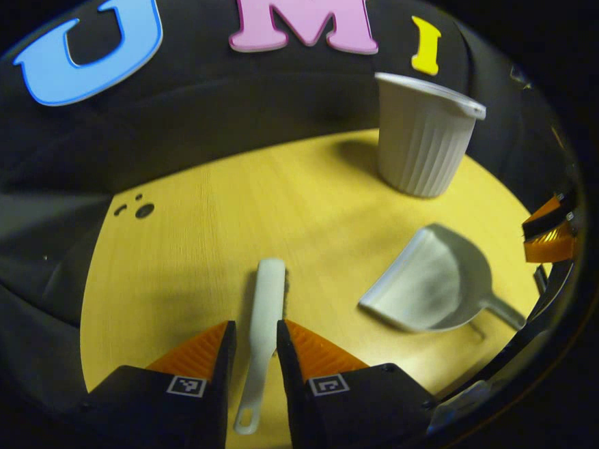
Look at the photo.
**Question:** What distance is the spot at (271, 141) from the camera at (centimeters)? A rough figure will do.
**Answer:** 50 cm.

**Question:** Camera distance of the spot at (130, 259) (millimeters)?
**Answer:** 306 mm.

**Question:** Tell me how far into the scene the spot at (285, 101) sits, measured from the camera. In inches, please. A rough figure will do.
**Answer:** 16 in.

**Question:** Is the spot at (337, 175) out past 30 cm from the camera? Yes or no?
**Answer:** Yes.

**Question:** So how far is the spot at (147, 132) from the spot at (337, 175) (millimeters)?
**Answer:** 403 mm.

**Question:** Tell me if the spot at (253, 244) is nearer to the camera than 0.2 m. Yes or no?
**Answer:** No.

